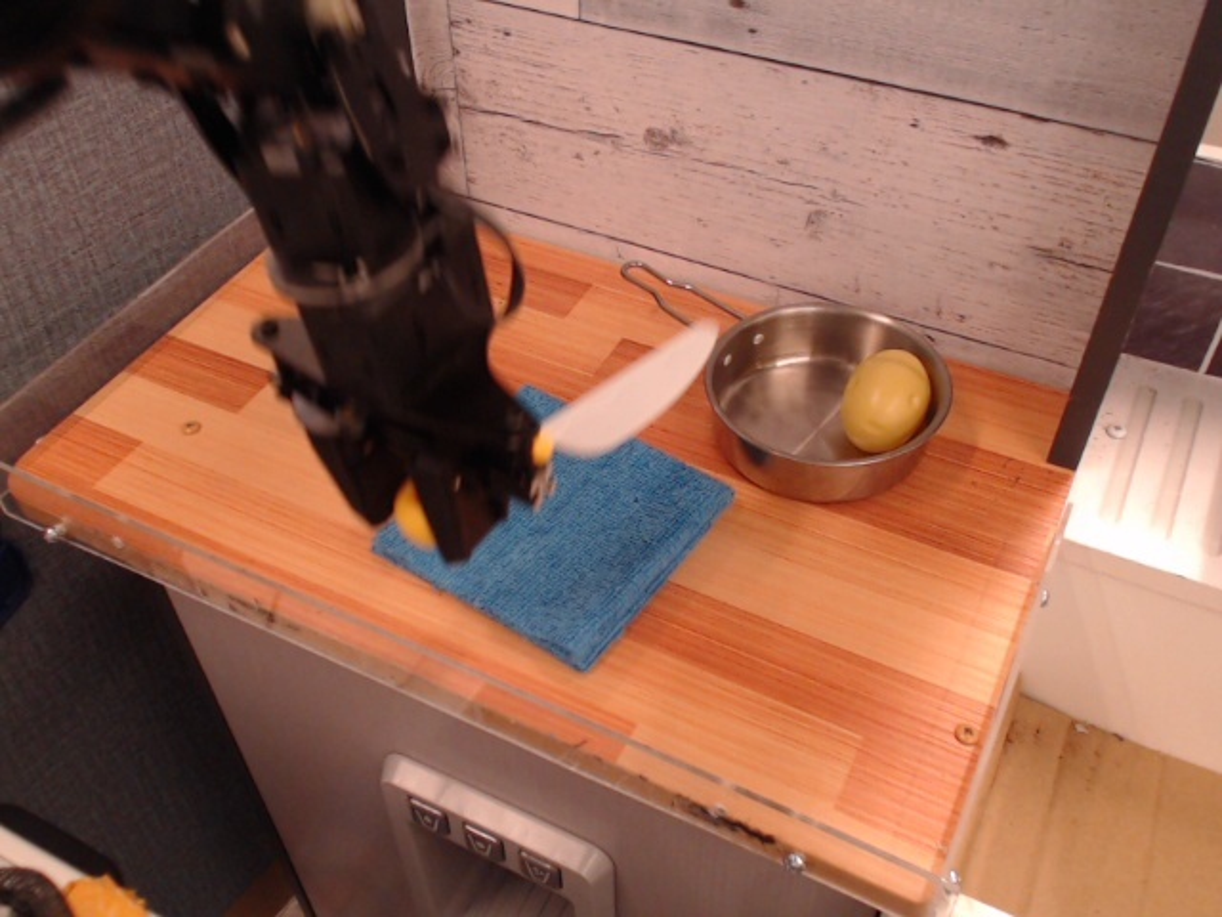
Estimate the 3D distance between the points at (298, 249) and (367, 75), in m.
0.052
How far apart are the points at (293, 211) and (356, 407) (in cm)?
6.6
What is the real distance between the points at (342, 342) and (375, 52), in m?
0.082
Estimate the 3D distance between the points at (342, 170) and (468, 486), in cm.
10.2
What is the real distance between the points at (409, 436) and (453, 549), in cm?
3.9
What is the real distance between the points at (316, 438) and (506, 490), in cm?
6.8
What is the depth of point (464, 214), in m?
0.313
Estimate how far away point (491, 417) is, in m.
0.315
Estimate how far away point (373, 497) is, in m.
0.373
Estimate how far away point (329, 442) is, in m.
0.351
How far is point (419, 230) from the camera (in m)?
0.300
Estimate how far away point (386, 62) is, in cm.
26.2
